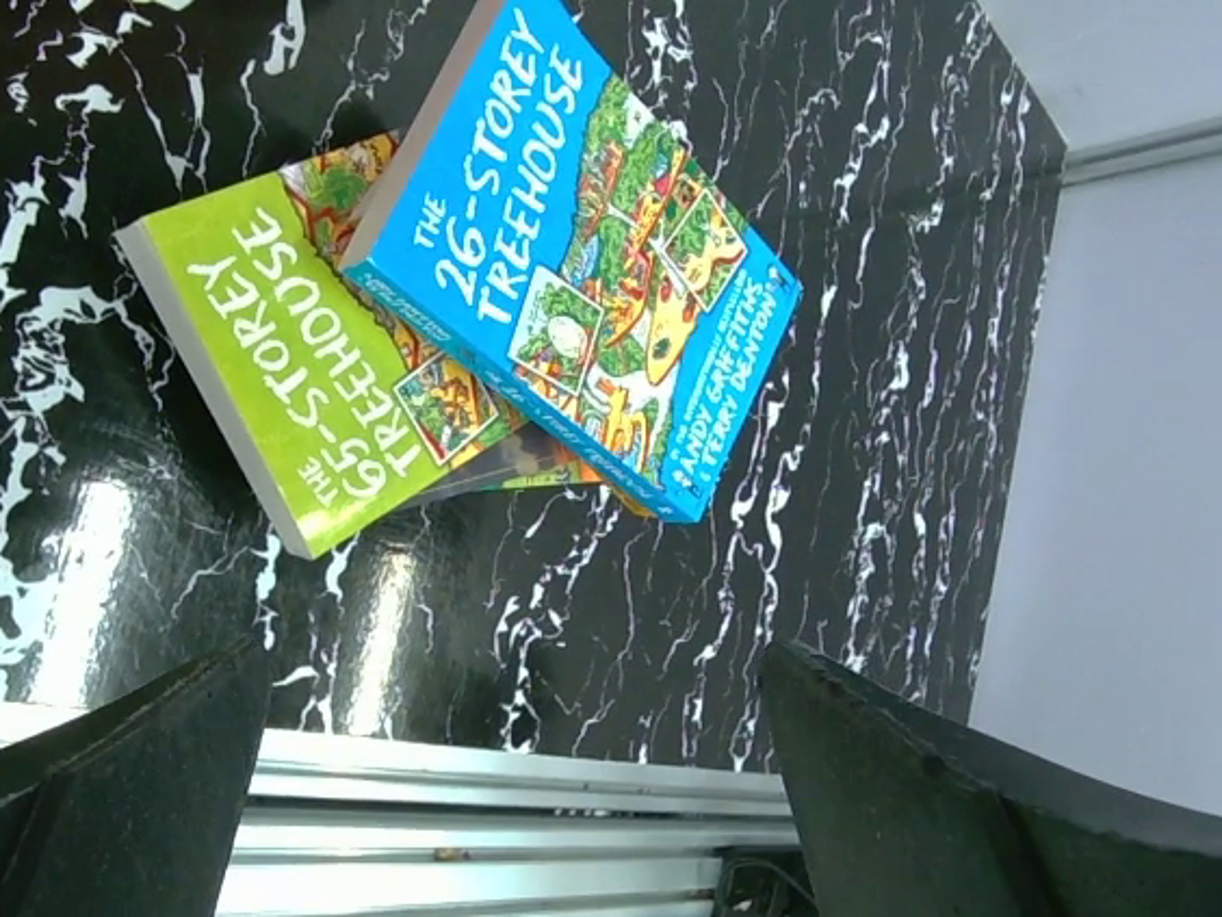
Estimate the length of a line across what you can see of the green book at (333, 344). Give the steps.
Physical size ≈ 12.8 cm
Endpoints: (252, 181), (410, 497)
Size in the image = sqrt((410 - 252)^2 + (497 - 181)^2) = 353 px
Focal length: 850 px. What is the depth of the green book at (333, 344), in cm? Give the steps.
Distance from the camera = focal length * physical size / size in the image = 850 * 12.8 / 353 = 30.8 cm
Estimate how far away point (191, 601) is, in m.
0.355
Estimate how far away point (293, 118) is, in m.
0.366
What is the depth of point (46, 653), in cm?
32.1
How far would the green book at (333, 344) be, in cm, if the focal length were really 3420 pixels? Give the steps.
Distance from the camera = focal length * physical size / size in the image = 3420 * 12.8 / 353 = 124.0 cm
